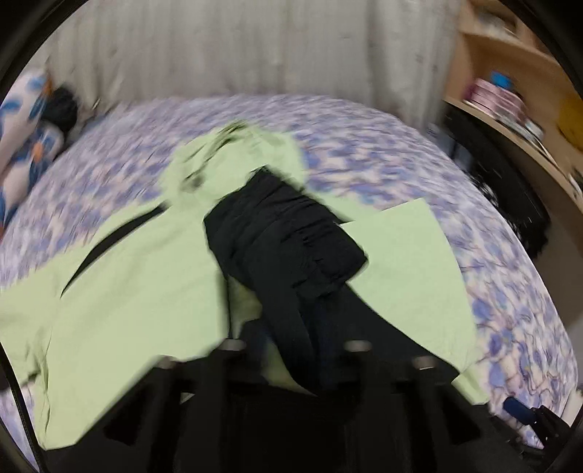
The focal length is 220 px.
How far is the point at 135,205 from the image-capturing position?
0.333m

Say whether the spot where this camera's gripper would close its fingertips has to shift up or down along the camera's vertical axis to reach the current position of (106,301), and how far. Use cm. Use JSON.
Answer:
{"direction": "down", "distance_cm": 3.4}

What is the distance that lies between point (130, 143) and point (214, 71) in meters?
0.683

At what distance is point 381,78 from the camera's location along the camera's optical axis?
0.860 m

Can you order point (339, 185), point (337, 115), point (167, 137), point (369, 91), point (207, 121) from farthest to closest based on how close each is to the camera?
point (369, 91) > point (337, 115) > point (207, 121) > point (167, 137) > point (339, 185)

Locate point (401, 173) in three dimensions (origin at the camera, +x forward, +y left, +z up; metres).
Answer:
(0.527, -0.298, 0.196)

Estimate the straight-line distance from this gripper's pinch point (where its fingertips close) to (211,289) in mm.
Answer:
152

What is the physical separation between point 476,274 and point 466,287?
0.195ft

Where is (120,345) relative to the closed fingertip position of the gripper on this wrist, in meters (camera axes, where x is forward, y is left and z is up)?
(0.046, 0.187, -0.073)

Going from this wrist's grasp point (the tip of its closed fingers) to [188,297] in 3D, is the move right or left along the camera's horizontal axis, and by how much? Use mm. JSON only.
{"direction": "left", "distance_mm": 118}

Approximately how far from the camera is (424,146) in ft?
2.471

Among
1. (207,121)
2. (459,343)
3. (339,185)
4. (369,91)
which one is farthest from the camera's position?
(369,91)

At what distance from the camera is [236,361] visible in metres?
0.073

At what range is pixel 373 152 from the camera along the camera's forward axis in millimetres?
588

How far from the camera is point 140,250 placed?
0.264 metres

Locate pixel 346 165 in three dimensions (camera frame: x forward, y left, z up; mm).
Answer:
(502, -134, 195)

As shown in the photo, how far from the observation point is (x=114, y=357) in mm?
162

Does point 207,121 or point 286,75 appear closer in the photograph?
point 207,121

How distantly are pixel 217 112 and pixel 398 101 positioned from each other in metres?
0.951

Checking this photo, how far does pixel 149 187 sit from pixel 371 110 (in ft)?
3.887

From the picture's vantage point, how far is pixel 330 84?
100.2cm

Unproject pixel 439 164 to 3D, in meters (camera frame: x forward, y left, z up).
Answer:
(0.646, -0.543, 0.300)

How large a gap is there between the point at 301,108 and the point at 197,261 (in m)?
0.860

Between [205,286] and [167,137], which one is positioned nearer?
[205,286]

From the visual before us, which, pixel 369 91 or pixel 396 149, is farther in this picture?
pixel 369 91

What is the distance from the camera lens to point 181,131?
56.3 centimetres
